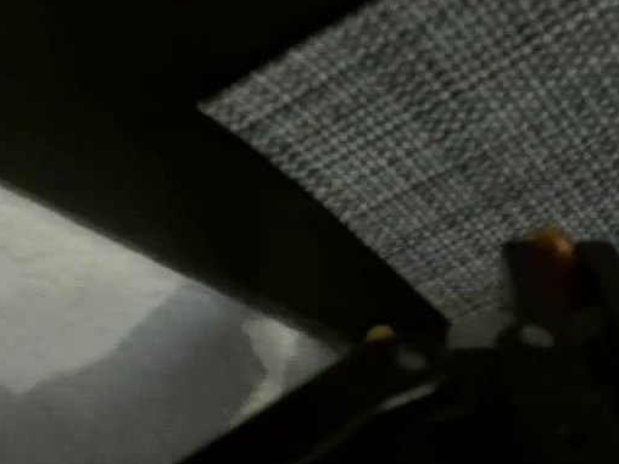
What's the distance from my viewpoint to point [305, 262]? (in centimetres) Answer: 20 centimetres
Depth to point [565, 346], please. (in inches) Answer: 5 inches
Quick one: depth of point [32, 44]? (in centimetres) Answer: 16 centimetres
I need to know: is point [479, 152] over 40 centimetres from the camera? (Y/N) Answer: N
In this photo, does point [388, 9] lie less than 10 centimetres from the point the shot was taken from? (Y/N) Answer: N
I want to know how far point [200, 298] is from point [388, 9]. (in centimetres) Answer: 9 centimetres
